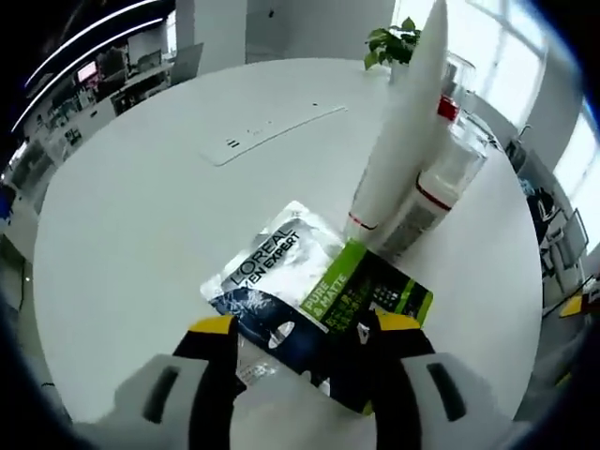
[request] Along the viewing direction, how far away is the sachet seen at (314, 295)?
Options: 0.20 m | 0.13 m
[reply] 0.13 m
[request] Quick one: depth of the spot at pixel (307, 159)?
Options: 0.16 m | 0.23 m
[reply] 0.23 m
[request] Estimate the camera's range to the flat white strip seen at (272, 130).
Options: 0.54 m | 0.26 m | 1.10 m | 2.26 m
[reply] 0.26 m
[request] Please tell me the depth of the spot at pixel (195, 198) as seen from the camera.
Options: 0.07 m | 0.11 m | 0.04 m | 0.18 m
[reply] 0.18 m
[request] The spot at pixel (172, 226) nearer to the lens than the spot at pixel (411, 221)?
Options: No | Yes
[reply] No
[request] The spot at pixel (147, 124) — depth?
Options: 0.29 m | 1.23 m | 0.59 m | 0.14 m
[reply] 0.29 m
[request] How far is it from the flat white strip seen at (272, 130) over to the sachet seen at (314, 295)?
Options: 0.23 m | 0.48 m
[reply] 0.23 m
